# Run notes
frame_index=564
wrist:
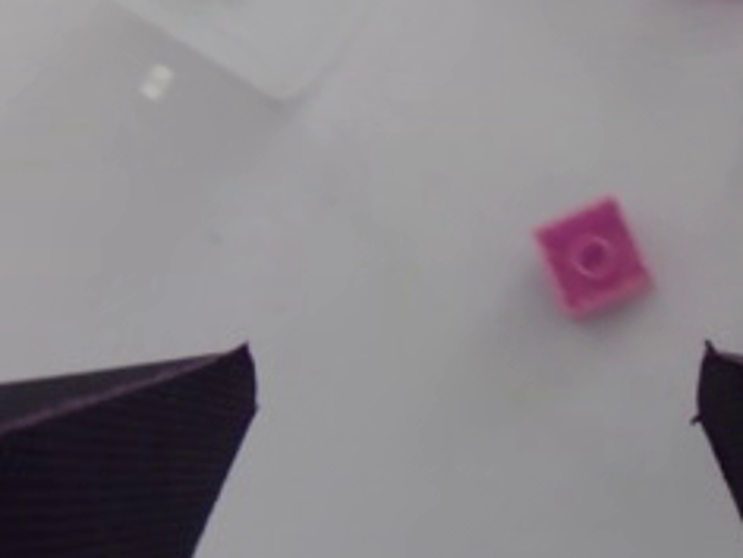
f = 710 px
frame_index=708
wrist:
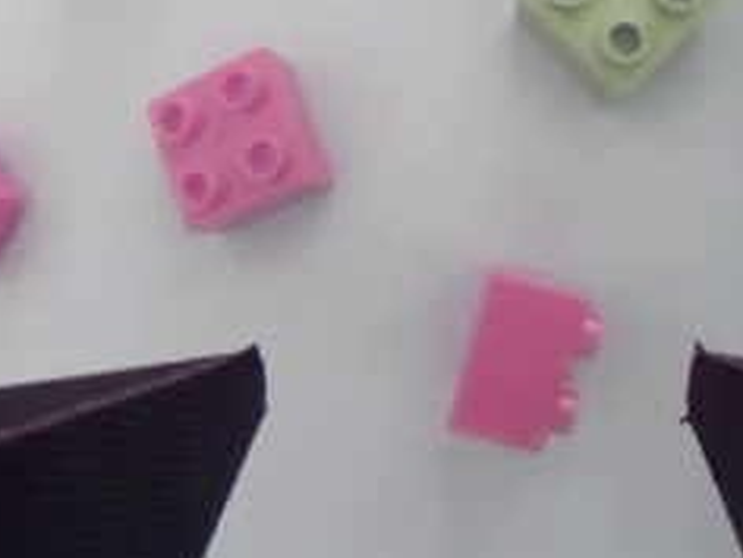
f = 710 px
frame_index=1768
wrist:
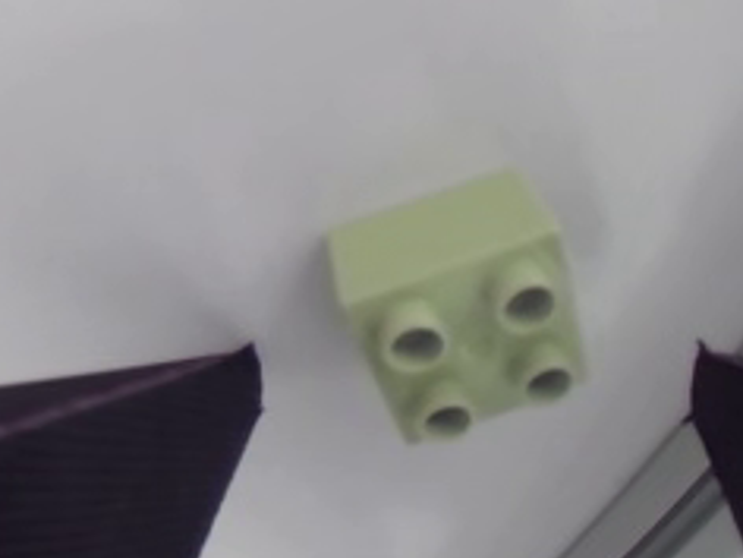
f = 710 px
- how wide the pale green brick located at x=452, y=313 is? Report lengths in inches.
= 1.2
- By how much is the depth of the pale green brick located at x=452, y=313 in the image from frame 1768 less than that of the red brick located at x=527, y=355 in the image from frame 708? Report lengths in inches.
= 1.3
